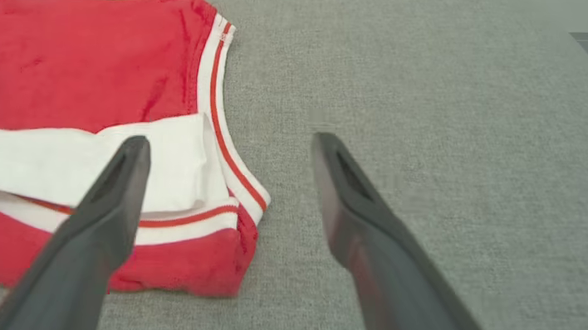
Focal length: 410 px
[INFO] Distance (the spot at [134, 84], the spot at [573, 329]) (inches): 9.6
[INFO] Distance (the spot at [200, 228], the spot at [539, 193]) (inches): 6.8
[INFO] the spot at [539, 193] vs the spot at [200, 228] nearer camera: spot at [200, 228]
[INFO] viewer distance to the spot at [573, 329] (inches): 7.8
[INFO] the spot at [134, 84] distance from lens (inches): 9.4
